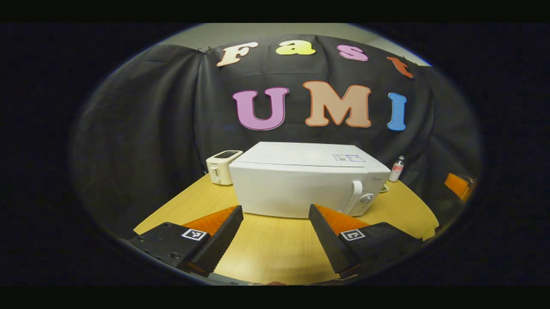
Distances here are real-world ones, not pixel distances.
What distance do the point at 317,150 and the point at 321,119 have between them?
27.9 centimetres

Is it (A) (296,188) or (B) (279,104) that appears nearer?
(A) (296,188)

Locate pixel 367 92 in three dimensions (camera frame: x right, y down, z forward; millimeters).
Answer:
(454, -359, 490)

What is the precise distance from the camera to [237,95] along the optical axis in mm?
654

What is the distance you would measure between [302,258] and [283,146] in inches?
15.27

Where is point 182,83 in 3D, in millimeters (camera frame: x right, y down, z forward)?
(-570, -509, 589)

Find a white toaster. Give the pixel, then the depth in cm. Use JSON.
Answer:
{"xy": [221, 166], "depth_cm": 56.1}

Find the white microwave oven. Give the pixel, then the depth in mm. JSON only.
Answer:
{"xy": [300, 180], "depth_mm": 294}

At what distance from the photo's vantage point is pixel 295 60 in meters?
0.523

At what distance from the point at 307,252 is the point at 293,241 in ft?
0.179

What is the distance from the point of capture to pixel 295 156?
13.79 inches

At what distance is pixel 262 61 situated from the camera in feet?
1.855

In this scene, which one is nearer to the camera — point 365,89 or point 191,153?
point 365,89

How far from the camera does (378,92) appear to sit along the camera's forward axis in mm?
486

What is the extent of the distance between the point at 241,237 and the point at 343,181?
0.311 m

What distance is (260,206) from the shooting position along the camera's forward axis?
14.48 inches

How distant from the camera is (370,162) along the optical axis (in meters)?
0.290

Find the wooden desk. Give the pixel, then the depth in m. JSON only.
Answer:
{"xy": [275, 253], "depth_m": 0.253}

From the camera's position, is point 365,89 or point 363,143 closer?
point 365,89

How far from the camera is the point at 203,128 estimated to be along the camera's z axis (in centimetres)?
73.8

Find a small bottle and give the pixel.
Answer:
[396,168]
